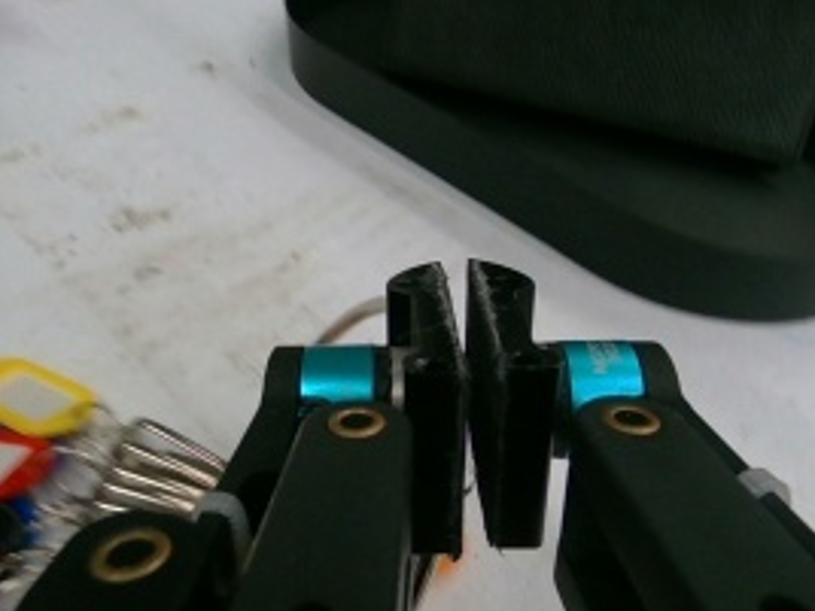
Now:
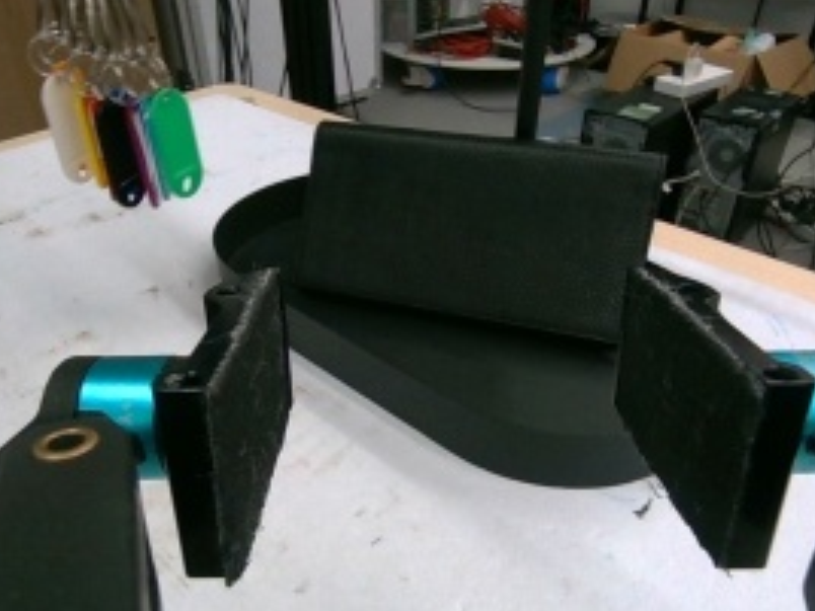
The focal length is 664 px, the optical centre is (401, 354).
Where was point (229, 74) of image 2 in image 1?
out of view
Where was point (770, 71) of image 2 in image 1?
out of view
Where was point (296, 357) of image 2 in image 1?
[391, 153]
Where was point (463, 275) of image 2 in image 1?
[599, 65]
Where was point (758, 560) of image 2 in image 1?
on the gripper
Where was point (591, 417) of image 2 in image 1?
[752, 246]
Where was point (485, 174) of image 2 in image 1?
out of view
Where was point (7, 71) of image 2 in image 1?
out of view
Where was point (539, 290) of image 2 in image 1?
[694, 90]
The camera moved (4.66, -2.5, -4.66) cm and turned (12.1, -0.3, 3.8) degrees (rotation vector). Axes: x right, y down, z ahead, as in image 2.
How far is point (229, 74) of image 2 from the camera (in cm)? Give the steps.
In image 1: out of view, so can't triangulate
Depth by eye ~ 128.5 cm
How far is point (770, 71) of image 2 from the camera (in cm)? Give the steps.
In image 1: out of view, so can't triangulate
Depth by eye ~ 198.5 cm
